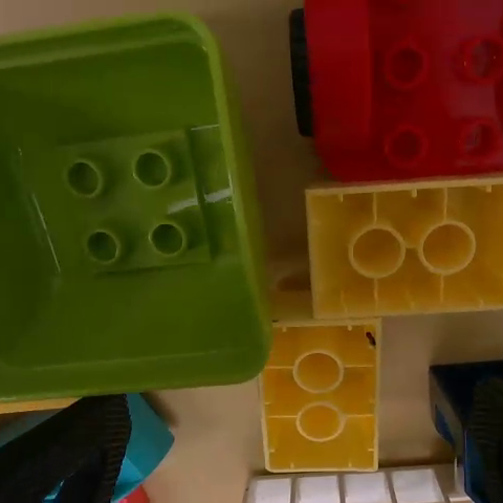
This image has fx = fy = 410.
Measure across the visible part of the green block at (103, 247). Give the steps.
Physical span ≈ 6.7 cm
Edges: (84, 26), (116, 393)
Apparent span = √((116 - 84)² + (393 - 26)²) = 368 px
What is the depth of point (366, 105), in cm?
7.9
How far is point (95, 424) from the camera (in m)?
0.080
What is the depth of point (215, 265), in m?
0.109
